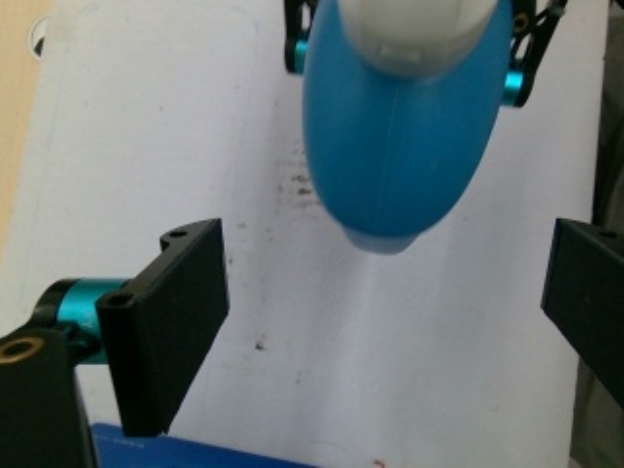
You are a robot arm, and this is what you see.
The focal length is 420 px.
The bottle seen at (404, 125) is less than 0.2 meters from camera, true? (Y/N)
Y
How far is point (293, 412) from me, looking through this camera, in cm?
The depth is 35.0 centimeters.
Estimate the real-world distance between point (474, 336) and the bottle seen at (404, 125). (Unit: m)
Approximately 0.284 meters.
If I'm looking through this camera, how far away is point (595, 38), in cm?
Maybe 34.1 centimeters.
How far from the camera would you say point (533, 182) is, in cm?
I'd say 33.8 centimeters.
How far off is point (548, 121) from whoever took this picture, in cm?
It's about 34.1 centimeters away.
